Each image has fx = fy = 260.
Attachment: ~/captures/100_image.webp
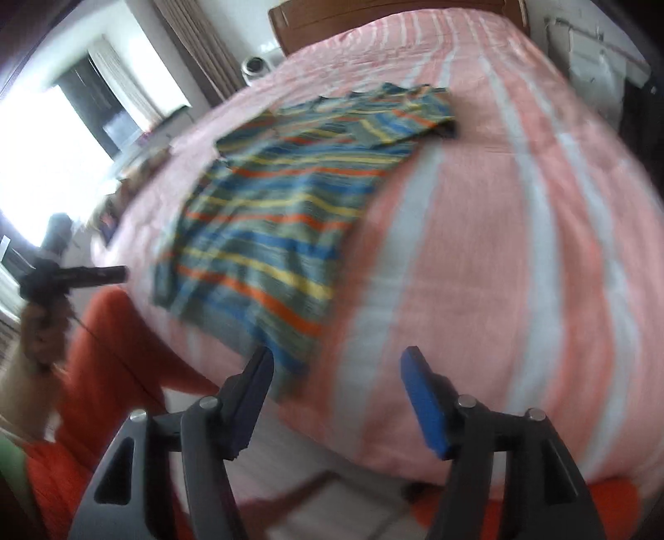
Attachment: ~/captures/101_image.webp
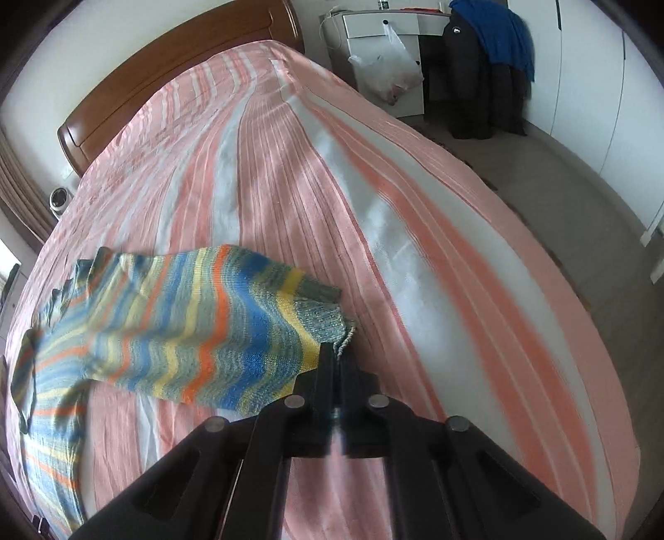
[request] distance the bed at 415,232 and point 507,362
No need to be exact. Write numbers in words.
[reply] Nine centimetres.
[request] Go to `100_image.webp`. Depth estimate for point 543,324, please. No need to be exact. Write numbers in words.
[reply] Twelve centimetres.
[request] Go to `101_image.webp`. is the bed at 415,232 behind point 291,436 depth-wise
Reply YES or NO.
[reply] YES.
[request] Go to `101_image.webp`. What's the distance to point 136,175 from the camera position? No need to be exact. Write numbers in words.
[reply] Forty-five centimetres.
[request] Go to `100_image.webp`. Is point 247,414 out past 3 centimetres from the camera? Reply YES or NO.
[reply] YES.
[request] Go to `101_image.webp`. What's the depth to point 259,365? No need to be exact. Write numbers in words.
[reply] Twelve centimetres.
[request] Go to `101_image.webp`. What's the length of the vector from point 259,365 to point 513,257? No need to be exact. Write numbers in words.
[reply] Seventeen centimetres.
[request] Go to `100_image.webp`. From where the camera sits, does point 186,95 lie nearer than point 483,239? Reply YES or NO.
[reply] NO.
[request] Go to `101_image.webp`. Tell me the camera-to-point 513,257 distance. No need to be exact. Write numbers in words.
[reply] Fourteen centimetres.
